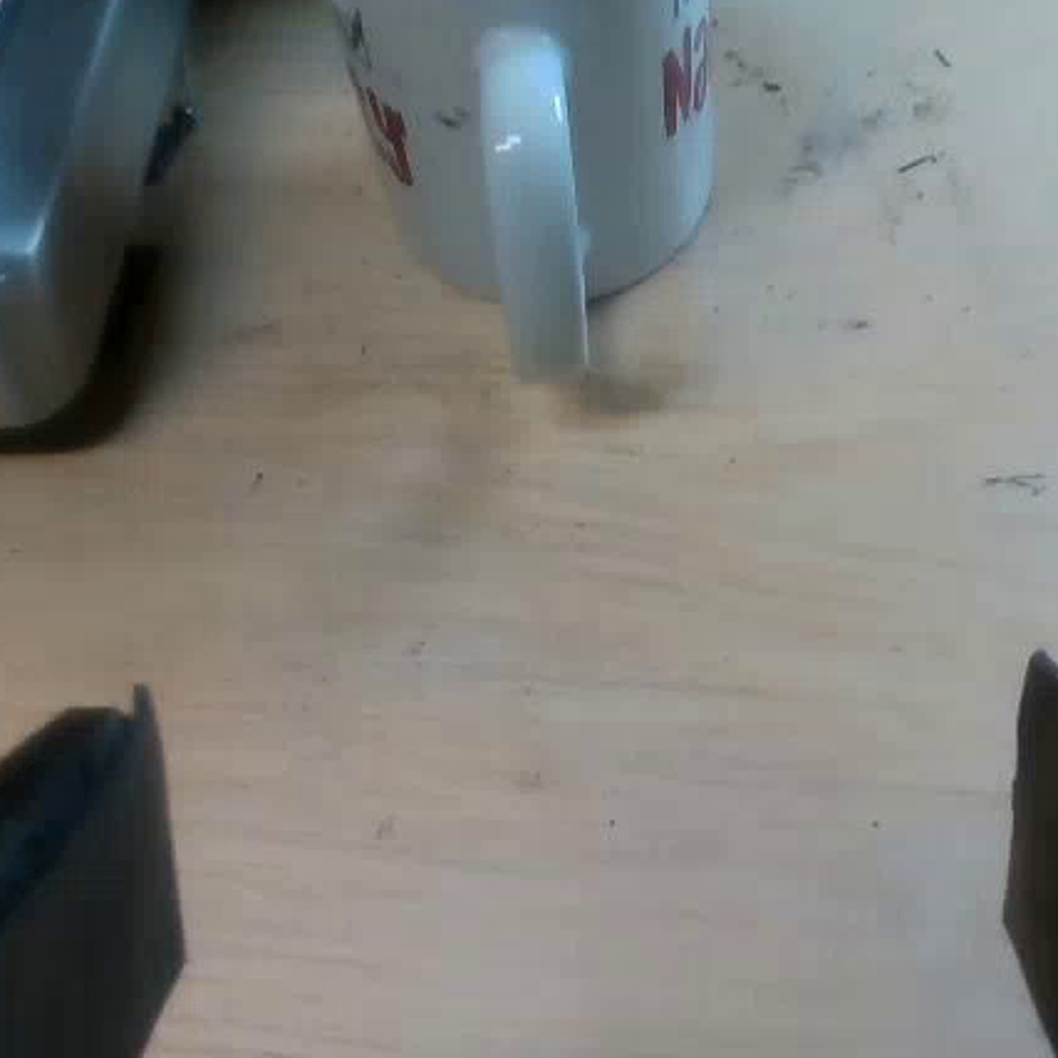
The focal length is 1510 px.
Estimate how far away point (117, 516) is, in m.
0.338
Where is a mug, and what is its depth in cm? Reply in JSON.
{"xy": [511, 68], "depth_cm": 28.3}
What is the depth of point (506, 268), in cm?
29.5
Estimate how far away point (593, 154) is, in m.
0.319
